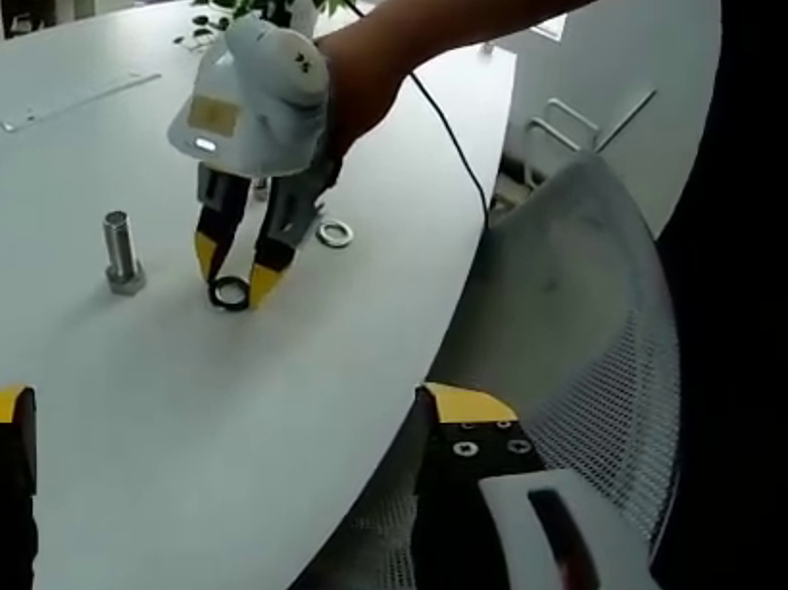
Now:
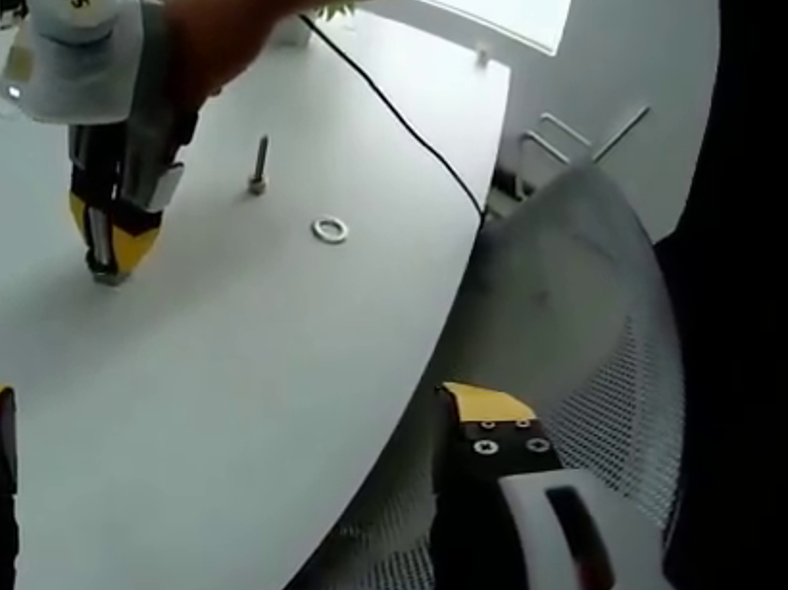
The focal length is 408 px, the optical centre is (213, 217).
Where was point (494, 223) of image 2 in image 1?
[501, 216]
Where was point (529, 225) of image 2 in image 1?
[534, 220]
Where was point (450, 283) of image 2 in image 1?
[456, 281]
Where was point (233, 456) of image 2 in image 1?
[246, 457]
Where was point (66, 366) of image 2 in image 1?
[85, 376]
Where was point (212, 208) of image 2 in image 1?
hidden
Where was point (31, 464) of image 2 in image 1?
[55, 470]
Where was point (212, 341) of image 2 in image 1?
[224, 347]
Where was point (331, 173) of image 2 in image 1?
hidden
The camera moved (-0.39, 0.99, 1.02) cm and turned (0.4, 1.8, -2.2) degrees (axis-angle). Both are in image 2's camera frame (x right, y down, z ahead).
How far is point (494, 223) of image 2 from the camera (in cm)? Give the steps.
Same point in image 1: (501, 216)
Lens distortion: too large to triangulate
Estimated depth ≈ 38.7 cm
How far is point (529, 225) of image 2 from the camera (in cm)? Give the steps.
Same point in image 1: (534, 220)
Lens distortion: too large to triangulate
Estimated depth ≈ 31.8 cm
